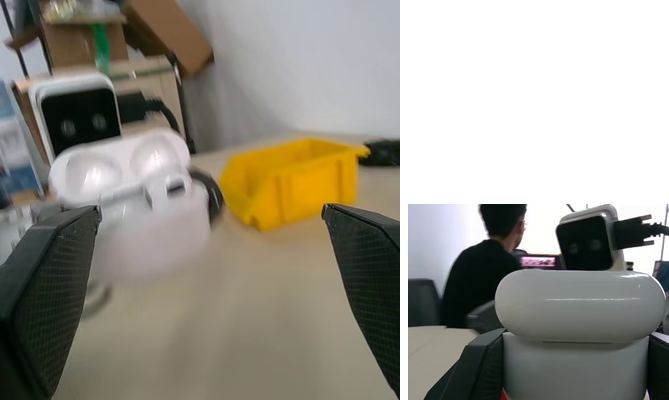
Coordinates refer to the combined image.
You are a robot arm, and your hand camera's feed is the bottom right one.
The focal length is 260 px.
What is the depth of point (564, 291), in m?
0.08
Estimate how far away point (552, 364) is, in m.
0.09
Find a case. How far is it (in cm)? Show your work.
Pixel: (577, 367)
Opposite edges: (504, 345), (647, 345)
Apparent size = 647 - 504 = 143 px
True size ≈ 4.9 cm
Distance from the camera = focal length × true size / apparent size = 260 × 4.9 / 143 = 8.9 cm
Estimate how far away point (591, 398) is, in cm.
8.6
